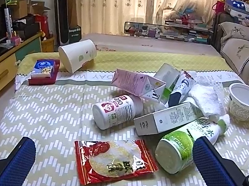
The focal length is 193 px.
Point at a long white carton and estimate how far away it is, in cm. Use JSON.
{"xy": [168, 122], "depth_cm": 27.5}
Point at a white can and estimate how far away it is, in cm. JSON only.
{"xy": [117, 111], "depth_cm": 32.8}
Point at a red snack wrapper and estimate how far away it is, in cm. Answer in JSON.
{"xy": [115, 161], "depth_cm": 26.2}
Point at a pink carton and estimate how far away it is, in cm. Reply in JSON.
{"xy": [138, 83], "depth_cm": 33.8}
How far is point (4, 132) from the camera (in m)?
0.318
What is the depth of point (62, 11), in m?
2.394
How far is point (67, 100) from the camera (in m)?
0.415
